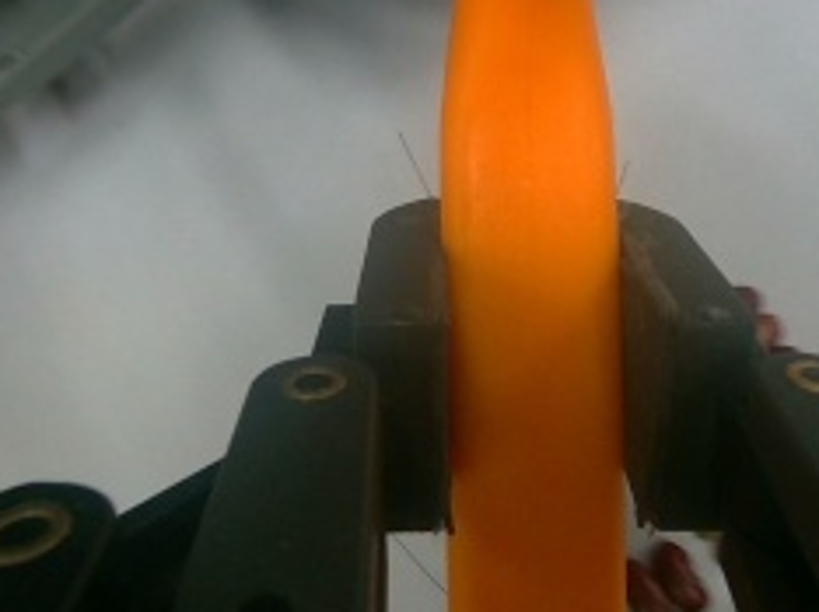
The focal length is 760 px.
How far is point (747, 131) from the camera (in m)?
0.187
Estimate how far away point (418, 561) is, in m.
0.182
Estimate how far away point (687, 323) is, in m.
0.071
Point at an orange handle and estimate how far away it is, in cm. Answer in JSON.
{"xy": [530, 141], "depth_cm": 7.7}
